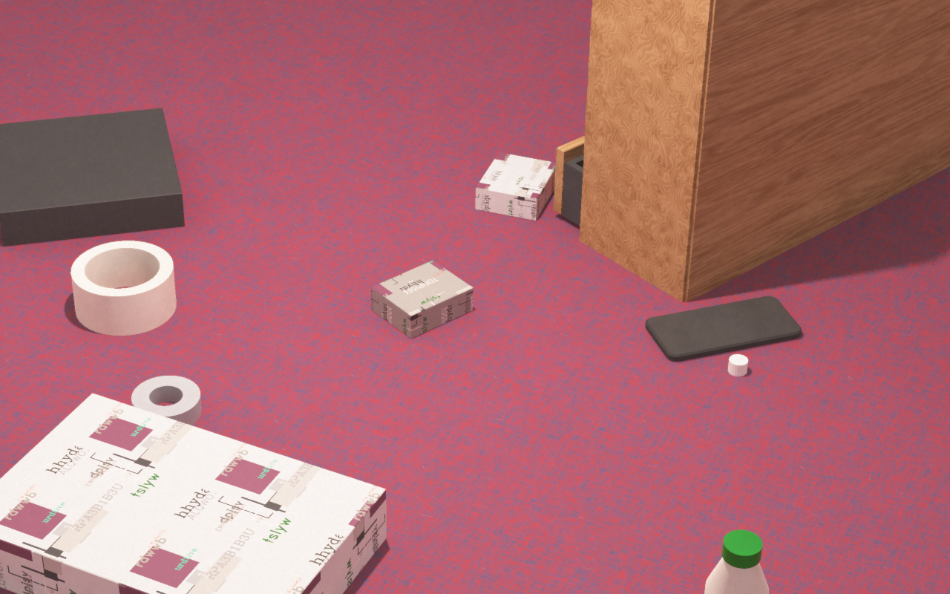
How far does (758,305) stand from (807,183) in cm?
16.1

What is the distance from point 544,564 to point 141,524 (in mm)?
348

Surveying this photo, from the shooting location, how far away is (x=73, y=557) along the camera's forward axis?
5.274 feet

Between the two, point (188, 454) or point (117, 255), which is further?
point (117, 255)

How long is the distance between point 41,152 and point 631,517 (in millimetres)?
843

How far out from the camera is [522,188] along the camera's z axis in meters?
2.163

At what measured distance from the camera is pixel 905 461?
182.2 cm

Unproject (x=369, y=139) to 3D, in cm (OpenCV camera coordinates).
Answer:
(-12.5, -18.6, 230.7)

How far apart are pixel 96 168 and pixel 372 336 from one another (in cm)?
40.6

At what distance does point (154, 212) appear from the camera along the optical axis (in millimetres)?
2121

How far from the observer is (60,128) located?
87.72 inches

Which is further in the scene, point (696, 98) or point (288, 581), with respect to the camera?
point (696, 98)

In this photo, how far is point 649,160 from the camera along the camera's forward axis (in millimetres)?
1993

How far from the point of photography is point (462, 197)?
2.203m

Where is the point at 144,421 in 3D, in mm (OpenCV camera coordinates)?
(-298, 112, 1760)

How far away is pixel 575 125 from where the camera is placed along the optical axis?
2.345 metres

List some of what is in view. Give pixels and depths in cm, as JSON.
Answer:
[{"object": "phone", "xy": [722, 328], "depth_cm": 198.2}, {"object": "box", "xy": [421, 298], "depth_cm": 198.0}]

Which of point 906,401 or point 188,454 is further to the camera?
point 906,401
